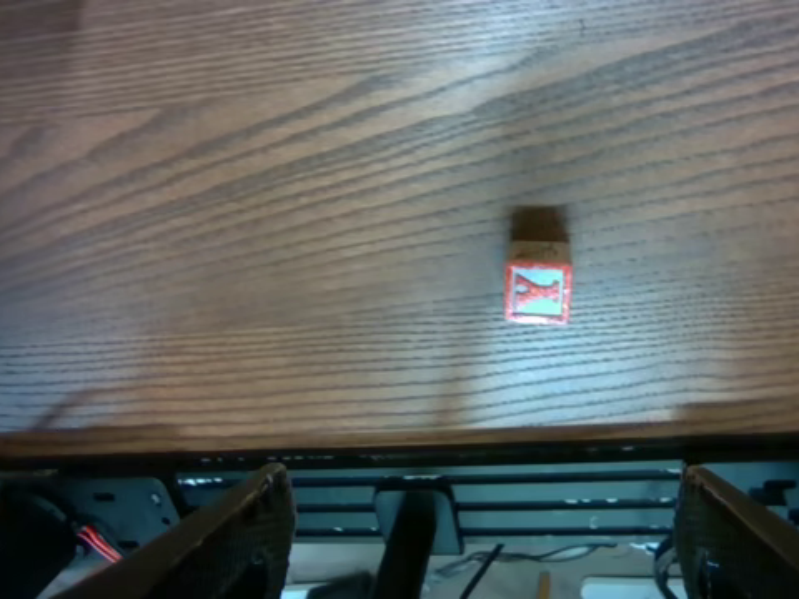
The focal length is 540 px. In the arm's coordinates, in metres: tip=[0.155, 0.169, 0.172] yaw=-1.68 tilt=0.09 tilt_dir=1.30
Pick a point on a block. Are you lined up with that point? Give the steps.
Block: pixel (540, 283)
Where the gripper would land: (516, 218)
Gap right in the picture ≈ 0.011 m
Gap up in the picture ≈ -0.021 m
Picture right, in the arm's axes = (cos(yaw), sin(yaw)) = (cos(-1.68), sin(-1.68)) = (-0.109, -0.994)
Picture up, in the arm's axes = (-sin(yaw), cos(yaw)) = (0.994, -0.109)
Move = gap right · picture right + gap up · picture up = 0.011 · (-0.109, -0.994) + (-0.021) · (0.994, -0.109) = (-0.022, -0.009) m
New position = tip + move = (0.155, 0.169) + (-0.022, -0.009) = (0.133, 0.160) m
Length of the move = √((-0.022)² + (-0.009)²) = 0.024 m
Lined up (within 0.02 m)? 0.024 ≥ 0.02, so no
